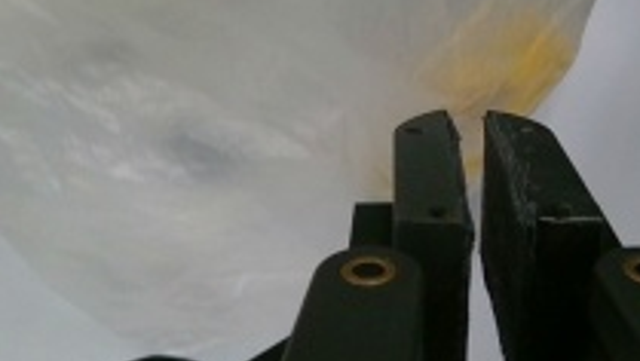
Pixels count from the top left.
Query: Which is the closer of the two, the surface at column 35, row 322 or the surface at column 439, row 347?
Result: surface at column 439, row 347
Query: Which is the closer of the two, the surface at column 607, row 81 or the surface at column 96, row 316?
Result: surface at column 96, row 316
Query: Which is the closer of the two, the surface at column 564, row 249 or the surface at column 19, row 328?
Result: surface at column 564, row 249
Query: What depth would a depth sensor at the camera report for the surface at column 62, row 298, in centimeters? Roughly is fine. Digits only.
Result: 30
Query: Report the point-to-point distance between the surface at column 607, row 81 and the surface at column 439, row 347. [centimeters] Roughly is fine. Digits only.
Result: 37
